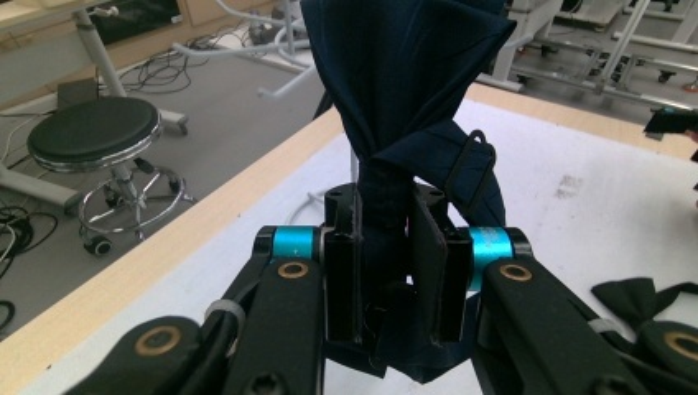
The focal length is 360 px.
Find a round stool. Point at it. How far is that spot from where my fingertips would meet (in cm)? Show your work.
Where the fingertips would meet: at (382, 217), depth ≈ 11.2 cm
Round stool: at (96, 135), depth ≈ 91.7 cm
Ahead = object depth − fingertip depth = 91.7 − 11.2 = 80.5 cm
Right of the fingertips ≈ -66.3 cm
Down from the fingertips ≈ -16.3 cm
Distance = √(ahead² + right² + down²) = √(80.5² + (-66.3)² + (-16.3)²) = 105.6 cm
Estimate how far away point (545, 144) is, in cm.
49.0
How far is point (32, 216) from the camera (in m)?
1.283
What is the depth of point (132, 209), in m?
1.155
